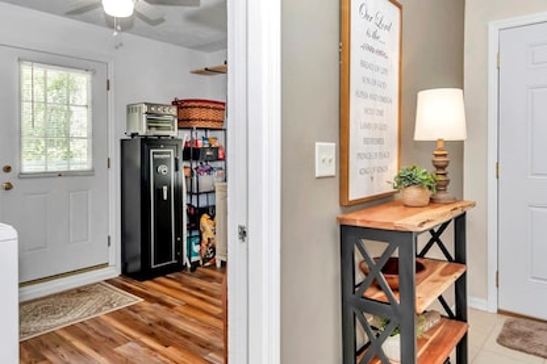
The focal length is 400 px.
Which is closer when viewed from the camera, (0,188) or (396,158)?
(396,158)

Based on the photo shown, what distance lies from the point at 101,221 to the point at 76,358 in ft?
5.53

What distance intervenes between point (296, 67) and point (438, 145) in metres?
1.00

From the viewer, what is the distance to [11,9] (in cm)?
321

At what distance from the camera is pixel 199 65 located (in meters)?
4.63

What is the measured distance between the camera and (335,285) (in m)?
1.54

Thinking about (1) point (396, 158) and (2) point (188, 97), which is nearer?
(1) point (396, 158)

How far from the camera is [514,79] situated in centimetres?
276

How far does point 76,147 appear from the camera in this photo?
3.74 meters

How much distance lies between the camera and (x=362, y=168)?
1632 mm

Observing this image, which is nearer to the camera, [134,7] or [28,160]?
[134,7]

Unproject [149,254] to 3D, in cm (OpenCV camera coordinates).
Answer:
(-117, 67, 387)

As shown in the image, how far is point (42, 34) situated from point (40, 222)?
163 centimetres

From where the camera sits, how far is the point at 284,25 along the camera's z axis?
4.12 feet

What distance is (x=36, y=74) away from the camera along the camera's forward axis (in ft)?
11.3

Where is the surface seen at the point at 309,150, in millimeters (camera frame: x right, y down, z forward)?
(129, -114, 1388)

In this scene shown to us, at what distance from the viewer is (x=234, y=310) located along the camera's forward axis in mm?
1315

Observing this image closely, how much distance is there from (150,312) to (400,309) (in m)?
2.30

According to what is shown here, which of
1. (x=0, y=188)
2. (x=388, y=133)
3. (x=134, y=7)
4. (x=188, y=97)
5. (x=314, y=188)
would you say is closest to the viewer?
(x=314, y=188)

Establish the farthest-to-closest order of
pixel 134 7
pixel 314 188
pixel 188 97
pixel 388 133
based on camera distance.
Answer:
pixel 188 97 → pixel 134 7 → pixel 388 133 → pixel 314 188

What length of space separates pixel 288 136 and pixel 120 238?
10.7 ft

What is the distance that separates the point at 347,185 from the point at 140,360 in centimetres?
172

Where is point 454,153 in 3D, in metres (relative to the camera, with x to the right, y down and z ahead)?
(1.32, -0.22, 2.86)
